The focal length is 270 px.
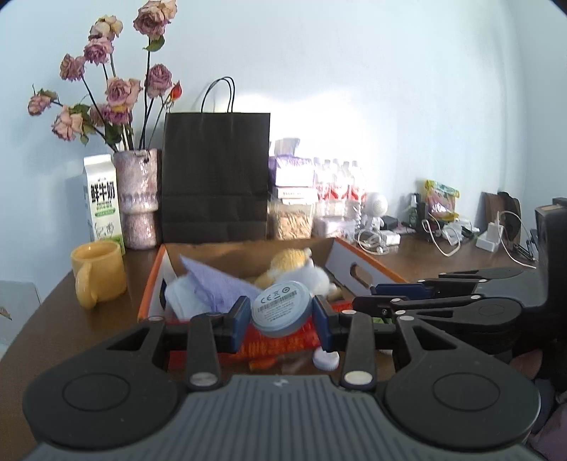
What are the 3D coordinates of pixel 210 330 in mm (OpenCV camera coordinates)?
(-25, 32, 86)

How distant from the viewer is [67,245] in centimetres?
61.8

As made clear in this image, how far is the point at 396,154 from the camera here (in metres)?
0.82

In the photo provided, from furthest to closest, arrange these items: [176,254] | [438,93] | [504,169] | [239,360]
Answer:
[504,169]
[438,93]
[176,254]
[239,360]

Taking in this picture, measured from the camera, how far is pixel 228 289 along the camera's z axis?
0.28 meters

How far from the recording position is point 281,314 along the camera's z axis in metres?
0.13

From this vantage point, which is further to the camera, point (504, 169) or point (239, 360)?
point (504, 169)

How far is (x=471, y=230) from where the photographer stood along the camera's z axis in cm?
89.1

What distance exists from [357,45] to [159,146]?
682mm

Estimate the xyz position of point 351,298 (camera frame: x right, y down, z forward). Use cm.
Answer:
(11.7, 10.3, 42.6)

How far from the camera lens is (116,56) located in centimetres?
50.2

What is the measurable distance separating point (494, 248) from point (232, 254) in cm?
82.7

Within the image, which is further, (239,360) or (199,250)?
(199,250)

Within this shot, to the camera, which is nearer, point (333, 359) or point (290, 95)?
point (333, 359)

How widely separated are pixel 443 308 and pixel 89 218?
0.63 meters

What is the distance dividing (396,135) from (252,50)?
0.54 meters

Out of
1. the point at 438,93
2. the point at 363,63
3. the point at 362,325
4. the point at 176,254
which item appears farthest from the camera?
the point at 438,93

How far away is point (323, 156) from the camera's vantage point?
75.5 centimetres

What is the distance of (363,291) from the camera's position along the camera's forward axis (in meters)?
0.41

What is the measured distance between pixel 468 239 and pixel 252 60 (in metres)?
0.93

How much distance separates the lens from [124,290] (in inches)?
15.63

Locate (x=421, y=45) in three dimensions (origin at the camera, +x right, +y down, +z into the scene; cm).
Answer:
(54.1, -74.0, 71.6)

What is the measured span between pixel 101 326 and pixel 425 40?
1294 mm
